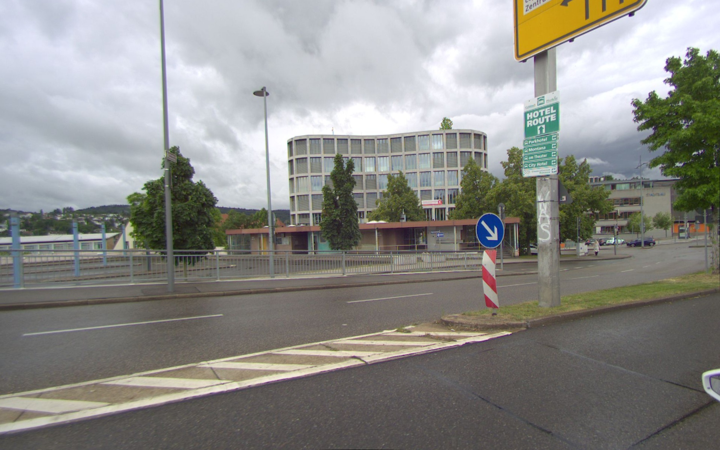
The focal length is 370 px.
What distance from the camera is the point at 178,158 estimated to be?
1265 cm

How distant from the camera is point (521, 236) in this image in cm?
4007

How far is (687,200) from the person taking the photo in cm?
1353

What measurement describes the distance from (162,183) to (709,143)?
18.3 metres

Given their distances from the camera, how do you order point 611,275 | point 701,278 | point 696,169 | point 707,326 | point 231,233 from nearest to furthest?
1. point 707,326
2. point 701,278
3. point 696,169
4. point 611,275
5. point 231,233

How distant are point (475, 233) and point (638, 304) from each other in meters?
4.00

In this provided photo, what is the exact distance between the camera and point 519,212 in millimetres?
37937

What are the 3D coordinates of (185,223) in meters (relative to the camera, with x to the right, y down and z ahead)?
(-6.01, -0.14, 12.52)

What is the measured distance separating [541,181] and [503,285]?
570 centimetres

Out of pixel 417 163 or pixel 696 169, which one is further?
pixel 417 163

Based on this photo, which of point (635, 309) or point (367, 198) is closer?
point (635, 309)

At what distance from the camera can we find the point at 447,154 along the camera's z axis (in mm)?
75085

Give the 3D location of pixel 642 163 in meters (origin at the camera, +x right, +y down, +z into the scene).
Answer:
(10.59, -2.33, 13.95)

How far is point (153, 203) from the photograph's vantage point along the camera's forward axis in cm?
1275

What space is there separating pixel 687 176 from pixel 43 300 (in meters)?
19.8

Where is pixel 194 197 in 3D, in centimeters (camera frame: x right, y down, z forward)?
(-575, -99, 1266)

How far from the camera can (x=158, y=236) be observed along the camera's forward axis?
12022mm

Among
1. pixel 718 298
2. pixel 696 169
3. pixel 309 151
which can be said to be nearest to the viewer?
pixel 718 298

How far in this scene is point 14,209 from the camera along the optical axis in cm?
1975

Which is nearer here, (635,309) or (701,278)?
(635,309)

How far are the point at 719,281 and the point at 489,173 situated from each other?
3805 centimetres

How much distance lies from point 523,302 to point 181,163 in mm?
11306

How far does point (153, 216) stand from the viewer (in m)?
11.8
